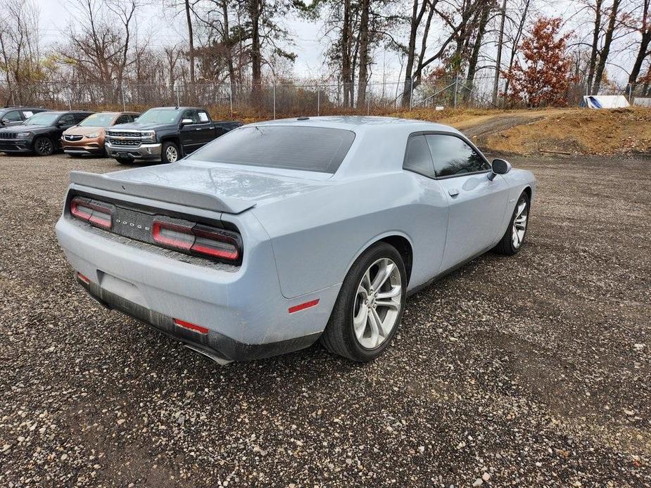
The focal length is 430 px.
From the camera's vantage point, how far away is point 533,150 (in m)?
15.7

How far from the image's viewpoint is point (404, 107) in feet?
80.4

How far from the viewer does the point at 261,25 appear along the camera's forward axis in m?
28.4

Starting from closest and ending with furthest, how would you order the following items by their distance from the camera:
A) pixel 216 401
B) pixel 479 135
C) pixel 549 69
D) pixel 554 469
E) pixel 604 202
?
pixel 554 469 → pixel 216 401 → pixel 604 202 → pixel 479 135 → pixel 549 69

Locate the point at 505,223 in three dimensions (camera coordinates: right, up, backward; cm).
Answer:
(185, 21, -438)

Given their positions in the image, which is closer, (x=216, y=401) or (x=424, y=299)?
(x=216, y=401)

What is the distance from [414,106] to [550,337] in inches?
912

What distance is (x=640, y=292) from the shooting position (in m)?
3.84

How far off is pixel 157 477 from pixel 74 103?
1334 inches

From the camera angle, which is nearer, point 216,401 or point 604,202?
point 216,401

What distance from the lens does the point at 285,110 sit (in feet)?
81.5

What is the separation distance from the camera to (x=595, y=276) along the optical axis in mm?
4230

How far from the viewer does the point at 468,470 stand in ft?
6.30

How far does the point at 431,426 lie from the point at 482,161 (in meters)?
2.78

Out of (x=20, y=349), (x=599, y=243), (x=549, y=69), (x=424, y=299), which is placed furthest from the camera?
(x=549, y=69)

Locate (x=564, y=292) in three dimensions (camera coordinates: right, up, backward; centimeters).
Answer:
(214, -44, -383)

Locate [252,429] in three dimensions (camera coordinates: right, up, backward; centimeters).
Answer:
(-37, -93, -214)

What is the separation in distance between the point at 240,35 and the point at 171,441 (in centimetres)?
3077

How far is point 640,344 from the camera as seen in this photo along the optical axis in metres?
2.96

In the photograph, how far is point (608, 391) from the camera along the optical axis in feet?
8.09

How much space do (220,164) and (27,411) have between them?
6.24 feet

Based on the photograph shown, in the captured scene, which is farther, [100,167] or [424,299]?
[100,167]

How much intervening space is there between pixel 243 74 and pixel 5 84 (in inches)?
673
